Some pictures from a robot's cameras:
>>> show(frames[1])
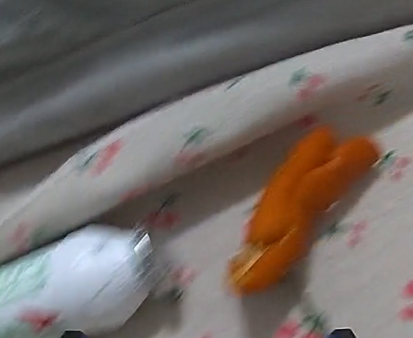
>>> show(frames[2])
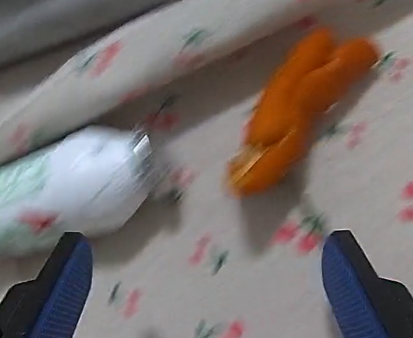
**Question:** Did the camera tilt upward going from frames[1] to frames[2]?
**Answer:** no

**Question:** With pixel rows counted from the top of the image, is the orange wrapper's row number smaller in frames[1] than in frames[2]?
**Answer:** no

